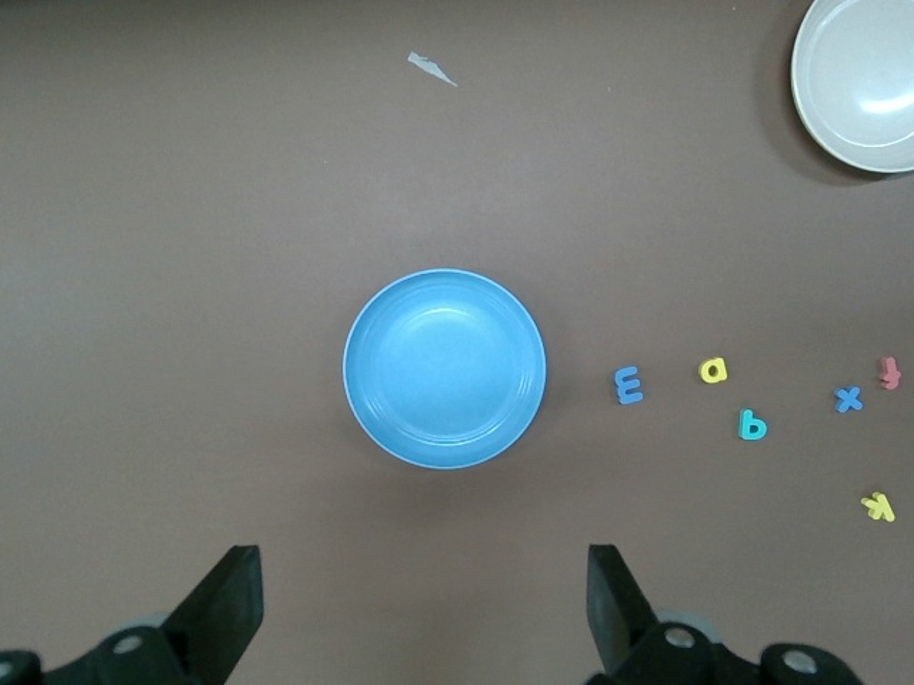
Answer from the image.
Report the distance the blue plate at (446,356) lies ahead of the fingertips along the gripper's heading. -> 15.5 inches forward.
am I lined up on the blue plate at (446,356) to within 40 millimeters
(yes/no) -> Yes
